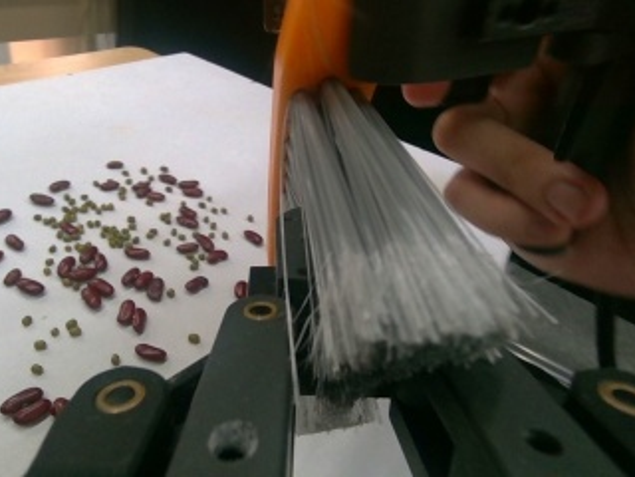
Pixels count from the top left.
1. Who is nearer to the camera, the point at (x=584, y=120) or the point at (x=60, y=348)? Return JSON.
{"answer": "point at (x=584, y=120)"}
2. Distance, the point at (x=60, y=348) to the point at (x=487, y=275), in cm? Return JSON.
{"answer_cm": 21.4}
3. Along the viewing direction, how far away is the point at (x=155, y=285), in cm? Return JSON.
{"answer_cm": 25.0}
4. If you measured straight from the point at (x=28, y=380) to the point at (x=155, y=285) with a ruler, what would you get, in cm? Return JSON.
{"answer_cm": 8.2}
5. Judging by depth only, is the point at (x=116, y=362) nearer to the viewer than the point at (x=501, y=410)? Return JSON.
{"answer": false}
